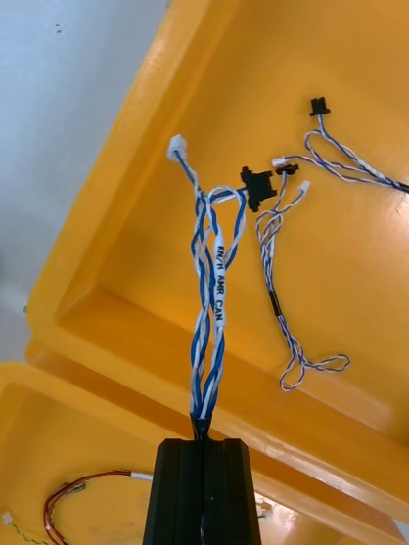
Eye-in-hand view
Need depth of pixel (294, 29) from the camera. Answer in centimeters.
~22.4 cm

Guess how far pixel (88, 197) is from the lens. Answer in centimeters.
~19.3 cm

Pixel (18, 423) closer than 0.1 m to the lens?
no

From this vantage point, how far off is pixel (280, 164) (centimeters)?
~24.4 cm

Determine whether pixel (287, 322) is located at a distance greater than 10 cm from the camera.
yes

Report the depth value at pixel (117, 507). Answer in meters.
~0.335 m

